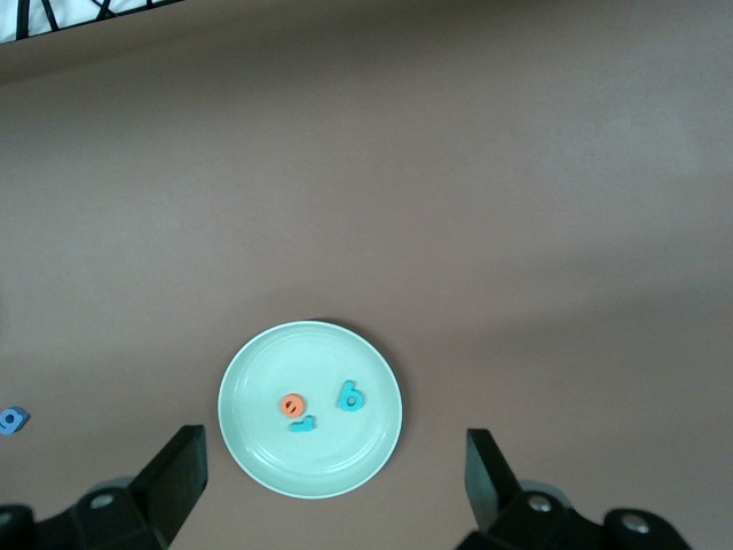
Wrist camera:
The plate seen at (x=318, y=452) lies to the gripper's left.
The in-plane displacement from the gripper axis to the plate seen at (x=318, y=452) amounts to 0.044 m to the left and 0.178 m down.
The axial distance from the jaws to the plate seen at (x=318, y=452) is 0.321 m.
